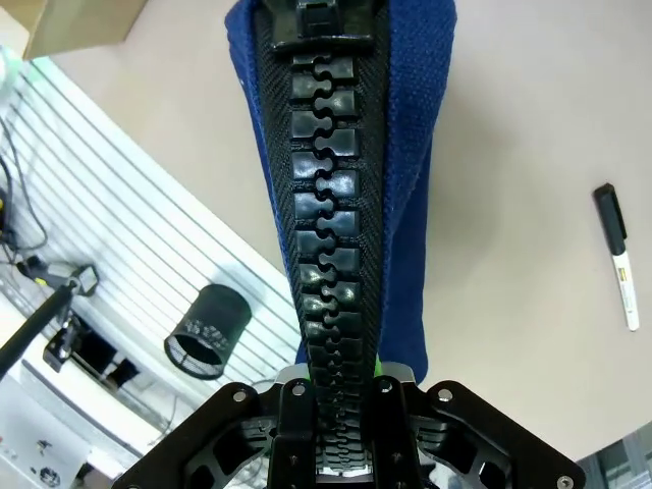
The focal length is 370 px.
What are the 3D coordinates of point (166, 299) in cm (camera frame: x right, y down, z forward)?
(-23.4, 6.7, 51.1)

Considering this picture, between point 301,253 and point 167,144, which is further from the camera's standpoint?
point 167,144

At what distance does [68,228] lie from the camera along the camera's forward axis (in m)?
0.48

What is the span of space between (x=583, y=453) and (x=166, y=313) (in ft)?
2.03

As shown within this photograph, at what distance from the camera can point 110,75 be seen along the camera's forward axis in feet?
0.69

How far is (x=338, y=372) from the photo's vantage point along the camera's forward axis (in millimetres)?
92

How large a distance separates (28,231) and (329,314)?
68.0 centimetres

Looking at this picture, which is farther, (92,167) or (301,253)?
(92,167)

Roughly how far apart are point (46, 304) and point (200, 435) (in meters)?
0.41

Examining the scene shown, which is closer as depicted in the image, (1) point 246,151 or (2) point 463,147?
(2) point 463,147

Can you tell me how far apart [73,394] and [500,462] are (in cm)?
79.3

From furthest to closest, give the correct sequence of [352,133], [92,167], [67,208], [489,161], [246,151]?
[67,208]
[92,167]
[246,151]
[489,161]
[352,133]

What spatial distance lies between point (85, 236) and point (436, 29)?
57.5 cm

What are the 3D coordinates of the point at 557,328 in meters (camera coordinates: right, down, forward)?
(0.181, 0.059, 0.247)

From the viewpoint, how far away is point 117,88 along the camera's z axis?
21.5 cm

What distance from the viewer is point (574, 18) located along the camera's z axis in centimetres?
14.1

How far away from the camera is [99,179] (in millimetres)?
429

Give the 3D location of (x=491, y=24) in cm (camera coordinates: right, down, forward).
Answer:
(8.8, -12.1, 15.7)

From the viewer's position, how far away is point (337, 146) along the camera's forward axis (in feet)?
0.22

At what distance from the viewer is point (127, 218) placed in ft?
1.49

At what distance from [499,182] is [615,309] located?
155 mm

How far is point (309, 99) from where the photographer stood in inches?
2.44

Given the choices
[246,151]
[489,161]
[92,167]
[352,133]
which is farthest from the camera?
[92,167]
